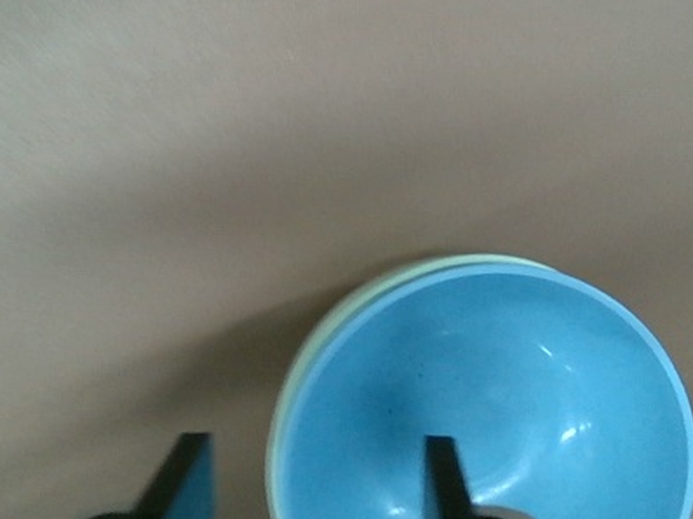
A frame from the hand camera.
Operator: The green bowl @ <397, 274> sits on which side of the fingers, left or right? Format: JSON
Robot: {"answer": "right"}
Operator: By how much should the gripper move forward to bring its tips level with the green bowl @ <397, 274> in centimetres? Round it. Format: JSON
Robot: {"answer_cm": 7}
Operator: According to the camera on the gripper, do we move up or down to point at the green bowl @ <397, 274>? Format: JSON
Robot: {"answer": "up"}
